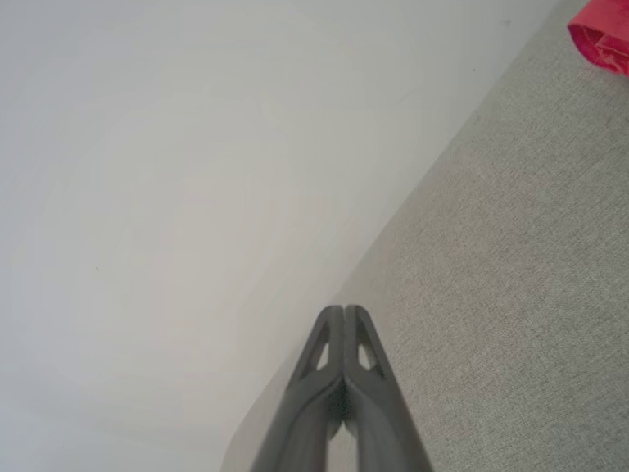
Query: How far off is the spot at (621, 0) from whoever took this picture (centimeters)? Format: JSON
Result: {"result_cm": 17.4}
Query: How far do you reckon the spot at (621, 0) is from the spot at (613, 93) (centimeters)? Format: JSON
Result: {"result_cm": 5.0}
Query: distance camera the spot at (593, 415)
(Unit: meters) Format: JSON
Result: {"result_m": 0.151}
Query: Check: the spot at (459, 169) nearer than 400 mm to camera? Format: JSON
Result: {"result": true}
